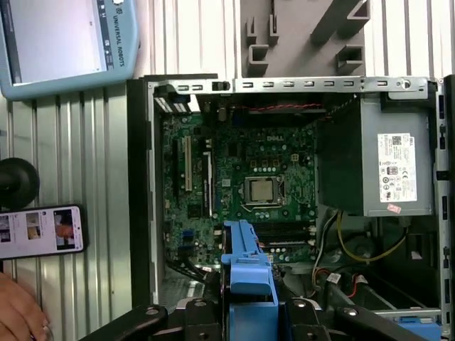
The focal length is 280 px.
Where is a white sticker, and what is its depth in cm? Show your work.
Pixel: (395, 147)
Opposite edges: (395, 133), (398, 201)
Size in pixels = sqrt((398 - 395)^2 + (201 - 133)^2) = 68 px
Real size: about 7.7 cm
Depth = focal length * real size / size in pixels = 280 * 7.7 / 68 = 31.7 cm
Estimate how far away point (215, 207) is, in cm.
45.1
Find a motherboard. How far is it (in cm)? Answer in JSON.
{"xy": [229, 172], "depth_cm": 45.2}
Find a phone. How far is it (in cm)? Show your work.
Pixel: (46, 231)
Opposite edges: (38, 208), (43, 254)
Size in pixels = sqrt((43 - 38)^2 + (254 - 208)^2) = 46 px
Real size: about 7.5 cm
Depth = focal length * real size / size in pixels = 280 * 7.5 / 46 = 45.7 cm
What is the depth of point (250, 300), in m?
0.133
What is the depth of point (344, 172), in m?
0.364
